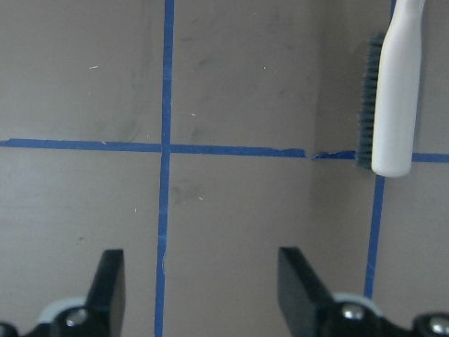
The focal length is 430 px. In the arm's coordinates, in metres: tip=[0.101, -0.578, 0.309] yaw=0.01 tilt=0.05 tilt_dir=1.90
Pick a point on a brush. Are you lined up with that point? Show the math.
Brush: at (393, 70)
Where the gripper would land: (187, 152)
Offset right in the image ≈ 0.193 m
Offset up in the image ≈ 0.082 m
Image right, in the arm's axes = (cos(yaw), sin(yaw)) = (cos(0.01), sin(0.01)) = (1.000, 0.010)
Image up, in the arm's axes = (-sin(yaw), cos(yaw)) = (-0.010, 1.000)
Move = offset right × image right + offset up × image up = 0.193 × (1.000, 0.010) + 0.082 × (-0.010, 1.000) = (0.192, 0.084) m
Target = tip + move = (0.101, -0.578) + (0.192, 0.084) = (0.293, -0.494) m
Length of the move = √(0.192² + 0.084²) = 0.210 m
Lined up (within 0.02 m)? 0.210 ≥ 0.02, so no
